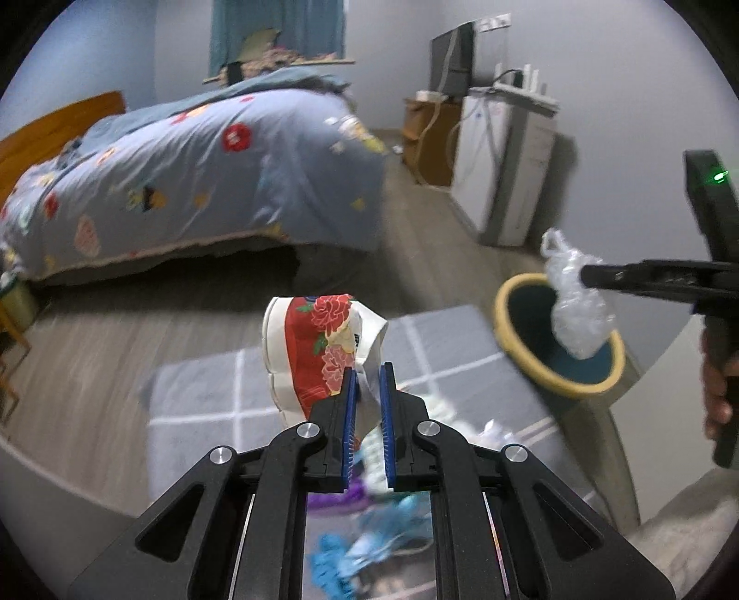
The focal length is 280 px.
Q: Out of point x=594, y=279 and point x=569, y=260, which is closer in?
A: point x=594, y=279
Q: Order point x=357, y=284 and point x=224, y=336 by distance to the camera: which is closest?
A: point x=224, y=336
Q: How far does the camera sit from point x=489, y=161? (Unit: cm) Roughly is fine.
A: 86
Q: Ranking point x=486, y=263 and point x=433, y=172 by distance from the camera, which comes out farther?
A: point x=433, y=172
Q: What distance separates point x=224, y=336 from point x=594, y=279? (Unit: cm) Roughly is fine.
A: 76
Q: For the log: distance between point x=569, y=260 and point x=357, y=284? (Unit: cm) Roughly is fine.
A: 68
